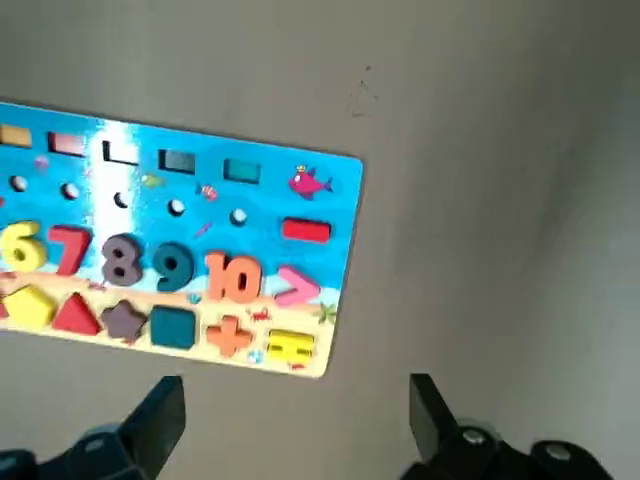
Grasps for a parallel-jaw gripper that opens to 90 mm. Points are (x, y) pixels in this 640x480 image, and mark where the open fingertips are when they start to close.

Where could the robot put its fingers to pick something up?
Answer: [[233, 238], [235, 311]]

